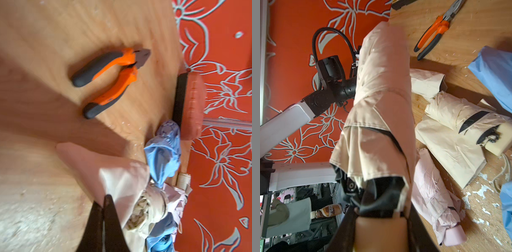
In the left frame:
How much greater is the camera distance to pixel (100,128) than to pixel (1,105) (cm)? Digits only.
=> 9.5
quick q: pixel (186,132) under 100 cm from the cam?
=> yes
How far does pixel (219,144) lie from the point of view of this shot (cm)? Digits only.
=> 91.0
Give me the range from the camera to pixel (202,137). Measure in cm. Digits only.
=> 95.8
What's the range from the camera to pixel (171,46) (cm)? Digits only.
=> 37.6
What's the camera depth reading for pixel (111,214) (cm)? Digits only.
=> 7.6
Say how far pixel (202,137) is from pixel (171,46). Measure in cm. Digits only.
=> 72.4
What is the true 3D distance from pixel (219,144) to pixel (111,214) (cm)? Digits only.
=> 99.0
